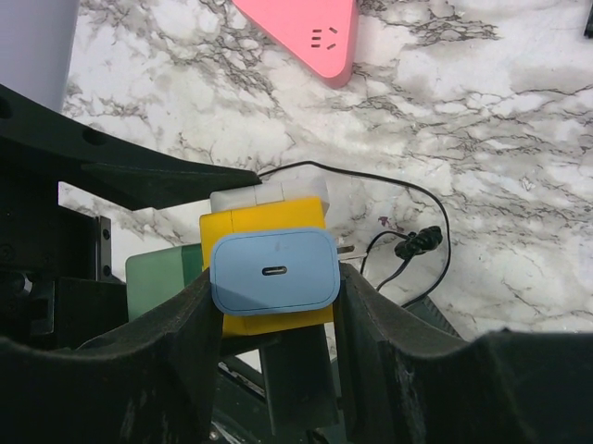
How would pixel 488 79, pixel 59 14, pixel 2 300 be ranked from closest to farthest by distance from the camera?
pixel 2 300
pixel 488 79
pixel 59 14

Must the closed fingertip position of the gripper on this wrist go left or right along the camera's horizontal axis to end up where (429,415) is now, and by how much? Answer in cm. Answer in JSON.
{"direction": "right", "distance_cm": 2.5}

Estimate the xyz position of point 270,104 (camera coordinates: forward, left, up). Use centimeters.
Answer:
(37.8, 3.1, 12.5)

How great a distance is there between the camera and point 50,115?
0.448 feet

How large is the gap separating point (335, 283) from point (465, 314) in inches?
9.15

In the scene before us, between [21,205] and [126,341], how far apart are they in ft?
0.337

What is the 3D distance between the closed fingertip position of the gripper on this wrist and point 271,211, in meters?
0.036

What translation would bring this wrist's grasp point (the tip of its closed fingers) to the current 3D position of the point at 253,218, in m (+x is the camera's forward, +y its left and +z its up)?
(0.022, 0.016, 0.022)

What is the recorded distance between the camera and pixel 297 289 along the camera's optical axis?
11.6cm

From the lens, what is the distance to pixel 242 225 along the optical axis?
17.0 cm

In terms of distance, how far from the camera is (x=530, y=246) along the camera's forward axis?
27.9 centimetres

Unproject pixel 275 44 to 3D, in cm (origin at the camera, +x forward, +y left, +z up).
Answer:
(37.2, 2.4, 18.5)

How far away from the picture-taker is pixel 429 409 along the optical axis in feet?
0.169

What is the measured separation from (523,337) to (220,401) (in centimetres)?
46.1

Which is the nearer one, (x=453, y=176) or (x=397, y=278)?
(x=453, y=176)

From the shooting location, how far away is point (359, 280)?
0.389ft

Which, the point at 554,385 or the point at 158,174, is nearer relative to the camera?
the point at 554,385

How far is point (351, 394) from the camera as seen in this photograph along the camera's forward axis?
107mm

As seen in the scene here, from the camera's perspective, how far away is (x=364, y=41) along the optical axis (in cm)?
32.9

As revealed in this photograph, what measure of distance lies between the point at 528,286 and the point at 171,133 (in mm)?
406

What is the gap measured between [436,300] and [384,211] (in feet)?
0.293

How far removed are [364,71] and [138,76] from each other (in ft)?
0.997

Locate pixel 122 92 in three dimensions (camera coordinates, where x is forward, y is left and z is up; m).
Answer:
(0.481, 0.236, 0.177)

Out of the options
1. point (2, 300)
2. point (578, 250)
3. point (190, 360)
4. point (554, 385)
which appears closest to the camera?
point (554, 385)

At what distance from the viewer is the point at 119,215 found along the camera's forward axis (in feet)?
1.632

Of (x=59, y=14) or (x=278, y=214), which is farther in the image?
(x=59, y=14)

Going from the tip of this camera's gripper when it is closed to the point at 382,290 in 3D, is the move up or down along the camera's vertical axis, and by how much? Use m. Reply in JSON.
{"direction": "down", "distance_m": 0.042}
